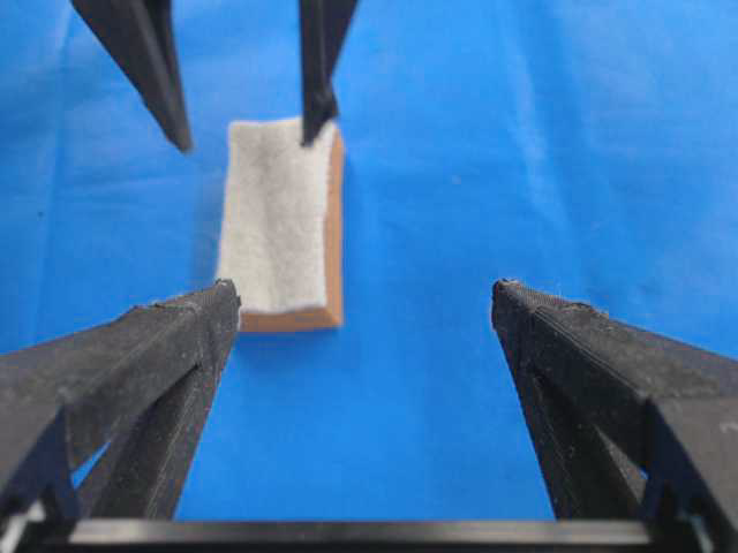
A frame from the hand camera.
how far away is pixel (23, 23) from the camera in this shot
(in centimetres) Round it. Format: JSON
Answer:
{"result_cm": 48}
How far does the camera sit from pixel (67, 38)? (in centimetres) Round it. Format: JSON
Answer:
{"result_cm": 47}
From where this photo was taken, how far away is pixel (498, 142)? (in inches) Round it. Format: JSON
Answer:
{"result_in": 15}
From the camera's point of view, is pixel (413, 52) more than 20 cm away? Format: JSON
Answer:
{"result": true}
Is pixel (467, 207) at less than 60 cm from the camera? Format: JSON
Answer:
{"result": true}
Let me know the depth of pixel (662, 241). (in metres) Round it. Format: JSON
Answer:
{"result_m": 0.35}
